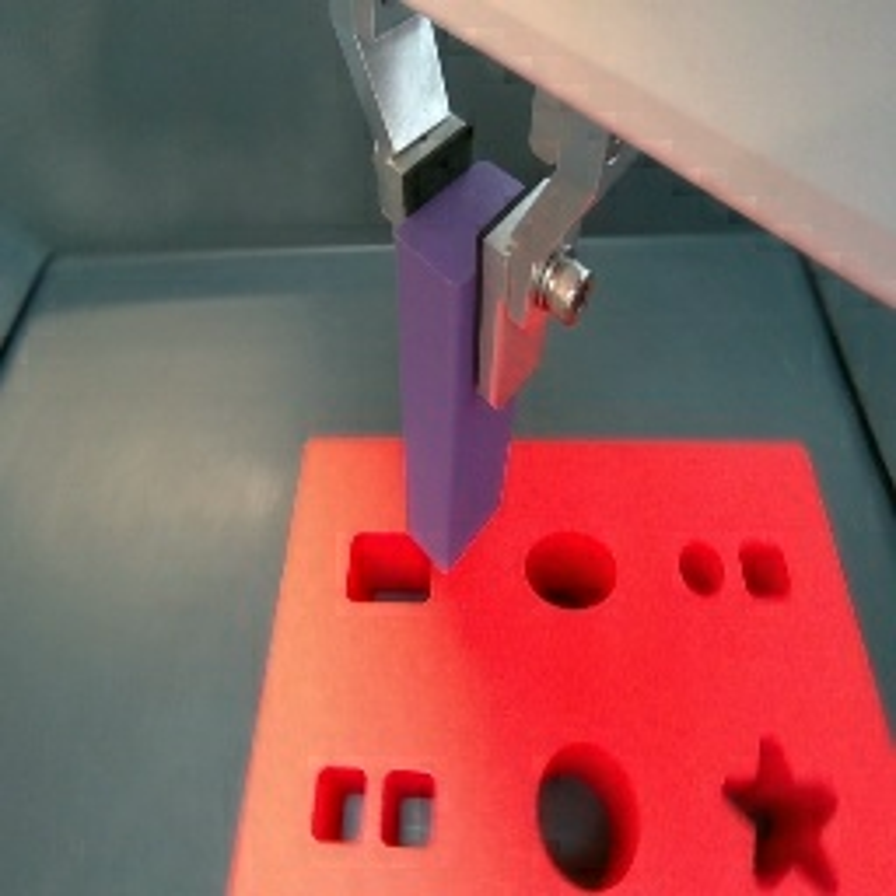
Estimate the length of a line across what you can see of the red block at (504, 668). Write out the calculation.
True span ≈ 22.5 cm
Edge pixels: (271, 668), (866, 668)
Span in the image = 866 − 271 = 595 px
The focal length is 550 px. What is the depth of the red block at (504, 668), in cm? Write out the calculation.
Depth = focal length × true span ÷ span in the image = 550 × 22.5 ÷ 595 = 20.8 cm
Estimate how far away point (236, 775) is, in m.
0.24
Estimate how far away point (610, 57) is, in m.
0.07
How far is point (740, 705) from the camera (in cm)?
19.9
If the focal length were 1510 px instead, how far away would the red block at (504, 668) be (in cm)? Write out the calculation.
Depth = focal length × true span ÷ span in the image = 1510 × 22.5 ÷ 595 = 57.1 cm
